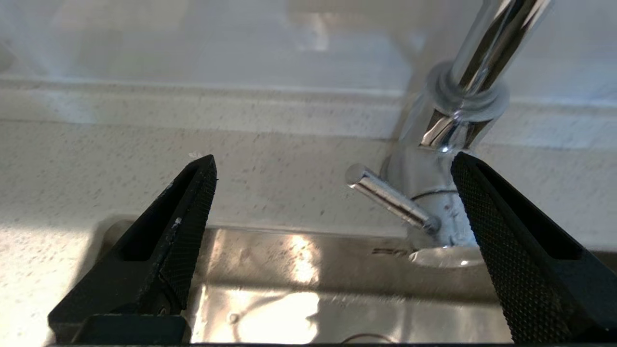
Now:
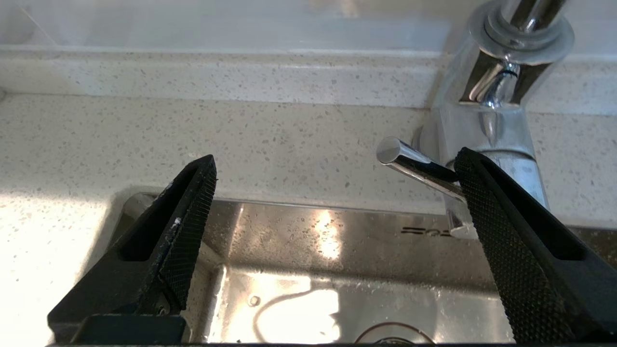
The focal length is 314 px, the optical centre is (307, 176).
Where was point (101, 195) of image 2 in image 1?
[83, 225]
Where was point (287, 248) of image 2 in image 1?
[265, 267]
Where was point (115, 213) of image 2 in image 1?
[97, 242]
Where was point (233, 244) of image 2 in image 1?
[212, 264]
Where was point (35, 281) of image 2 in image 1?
[15, 315]
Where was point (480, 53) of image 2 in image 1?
[434, 110]
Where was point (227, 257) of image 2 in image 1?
[206, 276]
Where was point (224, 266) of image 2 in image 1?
[203, 285]
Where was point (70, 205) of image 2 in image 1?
[50, 235]
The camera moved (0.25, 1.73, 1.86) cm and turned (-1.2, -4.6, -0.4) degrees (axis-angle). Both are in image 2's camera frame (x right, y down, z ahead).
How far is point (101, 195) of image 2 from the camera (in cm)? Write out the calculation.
In image 1: (83, 225)
Lens distortion: small
Corrected for the turn = (83, 225) rotated by (1.2, 4.6, 0.4) degrees = (119, 215)
Disparity in y = 215 - 195 = 20 px
Pixels from centre = 215 - 176 = 39 px
Depth = (focal length * move down - pixels from centre * move ahead) / disparity = (314 * 1.73 - 39 * 1.86) / 20 = (543.22 - 72.54) / 20 = 470.68 / 20 = 23.5 cm
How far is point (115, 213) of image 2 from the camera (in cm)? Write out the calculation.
In image 1: (97, 242)
Lens distortion: small
Corrected for the turn = (97, 242) rotated by (1.2, 4.6, 0.4) degrees = (132, 231)
Disparity in y = 231 - 213 = 18 px
Pixels from centre = 231 - 176 = 55 px
Depth = (focal length * move down - pixels from centre * move ahead) / disparity = (314 * 1.73 - 55 * 1.86) / 18 = (543.22 - 102.3) / 18 = 440.92 / 18 = 24.5 cm
